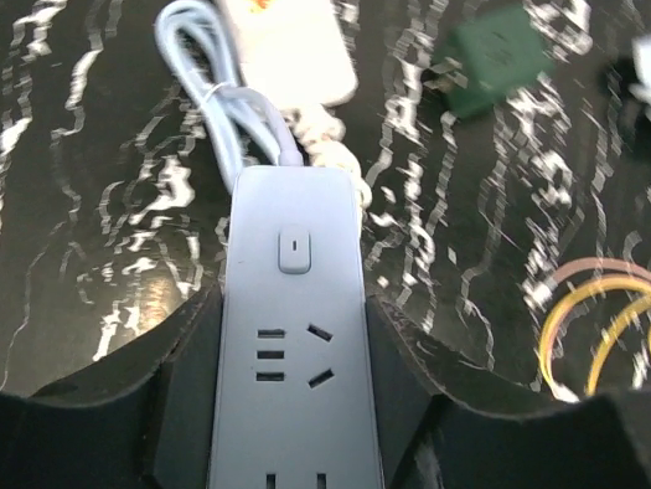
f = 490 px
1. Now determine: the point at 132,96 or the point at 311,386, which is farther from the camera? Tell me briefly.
It would be the point at 132,96.
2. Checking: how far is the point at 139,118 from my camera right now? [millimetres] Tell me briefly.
I'd estimate 359 mm.
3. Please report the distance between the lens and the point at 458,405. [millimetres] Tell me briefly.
Depth: 66 mm.
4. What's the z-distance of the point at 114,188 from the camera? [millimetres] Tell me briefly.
That's 353 mm.
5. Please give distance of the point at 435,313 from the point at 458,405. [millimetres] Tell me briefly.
322 mm
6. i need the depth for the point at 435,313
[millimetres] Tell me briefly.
That's 380 mm.
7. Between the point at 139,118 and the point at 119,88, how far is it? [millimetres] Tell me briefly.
They're about 28 mm apart.
